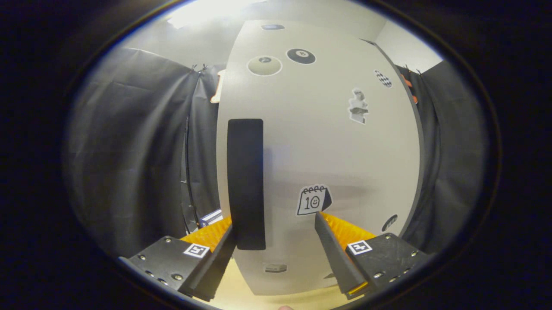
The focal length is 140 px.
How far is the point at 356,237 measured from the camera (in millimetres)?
84

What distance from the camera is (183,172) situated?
732mm

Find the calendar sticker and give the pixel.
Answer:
(313, 200)

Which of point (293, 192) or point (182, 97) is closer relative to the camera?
point (293, 192)

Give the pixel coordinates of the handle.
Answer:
(246, 183)

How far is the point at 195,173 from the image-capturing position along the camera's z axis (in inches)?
28.78

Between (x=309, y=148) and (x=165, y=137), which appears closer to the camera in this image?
(x=309, y=148)

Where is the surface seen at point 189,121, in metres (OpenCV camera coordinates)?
(-0.573, -0.286, 0.739)

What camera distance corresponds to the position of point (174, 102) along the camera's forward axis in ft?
2.192

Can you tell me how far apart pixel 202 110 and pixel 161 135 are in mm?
327

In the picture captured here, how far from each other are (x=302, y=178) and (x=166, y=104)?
0.992 m

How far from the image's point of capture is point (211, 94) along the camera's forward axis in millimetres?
772

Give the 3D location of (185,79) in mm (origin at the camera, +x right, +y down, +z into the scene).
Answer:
(-707, -698, 699)

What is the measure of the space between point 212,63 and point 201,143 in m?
0.812

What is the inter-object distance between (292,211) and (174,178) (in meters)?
0.850

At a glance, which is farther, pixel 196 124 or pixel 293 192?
pixel 196 124

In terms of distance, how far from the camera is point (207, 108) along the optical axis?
76.9 cm

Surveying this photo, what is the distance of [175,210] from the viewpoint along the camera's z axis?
2.173ft

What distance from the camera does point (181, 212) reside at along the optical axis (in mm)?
696
